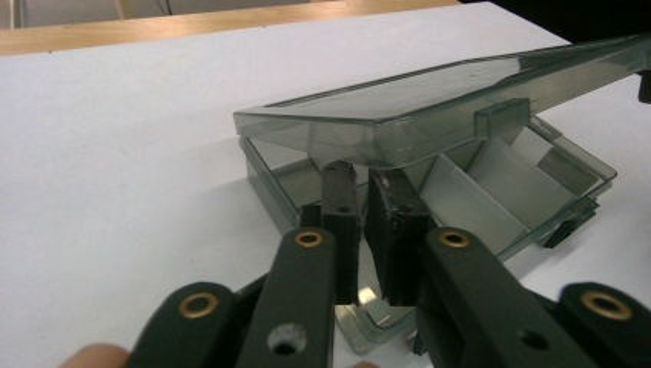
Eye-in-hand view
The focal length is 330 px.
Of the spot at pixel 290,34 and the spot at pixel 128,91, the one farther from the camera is the spot at pixel 290,34.
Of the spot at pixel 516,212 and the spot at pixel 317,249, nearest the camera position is the spot at pixel 317,249.
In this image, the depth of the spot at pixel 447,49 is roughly 396 mm.
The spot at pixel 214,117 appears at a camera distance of 254 mm.
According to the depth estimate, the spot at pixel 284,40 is 354 mm from the camera.
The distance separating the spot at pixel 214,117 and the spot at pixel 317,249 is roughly 212 mm.
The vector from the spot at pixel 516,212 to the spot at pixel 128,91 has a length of 299 mm.
